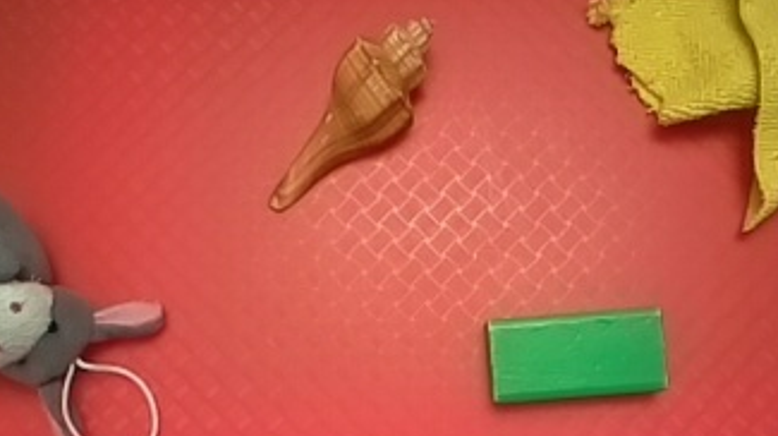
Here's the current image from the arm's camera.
Jaw opening for the green block located at x=575, y=358?
a: 2.0 inches b: 1.2 inches c: 0.7 inches
Answer:
b
Okay, and how long is the green block located at x=575, y=358?
a: 2.5 inches b: 4.4 inches
Answer:
a
Not the pixel distance, the real one: how far is the yellow cloth located at x=743, y=51 from the seashell located at x=355, y=111?
a: 5.5 inches b: 15.0 inches c: 9.1 inches d: 24.7 inches
Answer:
a
Using depth, how far is the grey plush mouse located at x=15, y=312 from the green block located at x=575, y=358?
a: 29.1 inches b: 18.6 inches c: 11.9 inches d: 7.6 inches
Answer:
d
